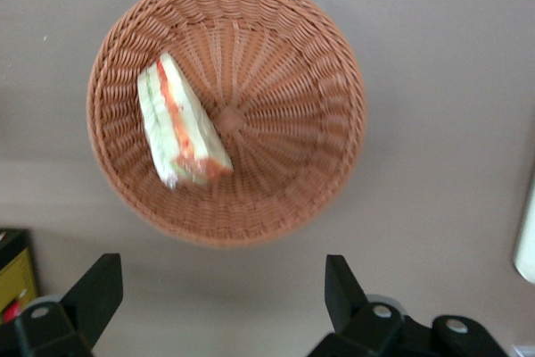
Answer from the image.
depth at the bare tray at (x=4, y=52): Not in frame.
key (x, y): No key visible.
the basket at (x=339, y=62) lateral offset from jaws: Right: 102 millimeters.
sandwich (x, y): (x=181, y=123)
